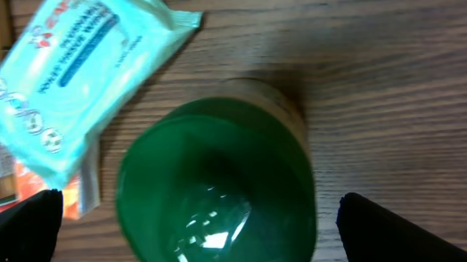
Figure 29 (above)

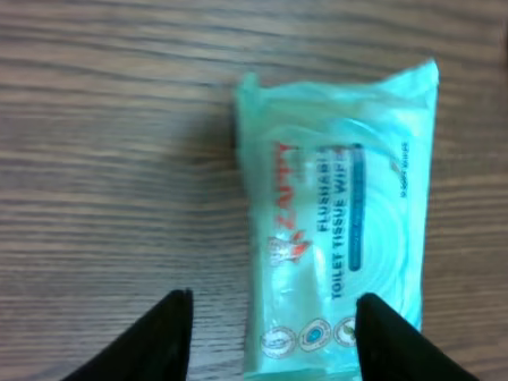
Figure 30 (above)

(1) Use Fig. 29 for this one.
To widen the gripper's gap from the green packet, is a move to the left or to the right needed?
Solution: right
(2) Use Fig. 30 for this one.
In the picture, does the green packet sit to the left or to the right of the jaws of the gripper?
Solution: right
